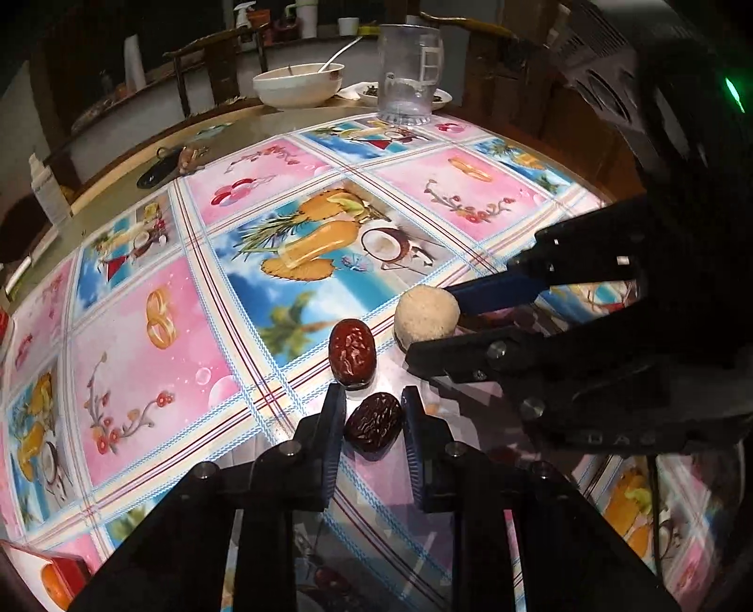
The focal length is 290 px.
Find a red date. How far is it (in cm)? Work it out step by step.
Location: (351, 354)
Edge pixels: (347, 319), (357, 389)
Size in the image = √((357 − 347)² + (389 − 319)²) = 71 px
Physical size ≈ 3.3 cm
Distance from the camera = focal length × physical size ÷ size in the image = 290 × 3.3 ÷ 71 = 13.5 cm
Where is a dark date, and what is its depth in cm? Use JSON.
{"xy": [373, 425], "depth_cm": 10.7}
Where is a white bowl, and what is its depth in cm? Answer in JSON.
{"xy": [297, 85], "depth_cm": 36.5}
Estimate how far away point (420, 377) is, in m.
0.135
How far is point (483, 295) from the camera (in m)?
0.133
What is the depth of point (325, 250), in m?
0.182
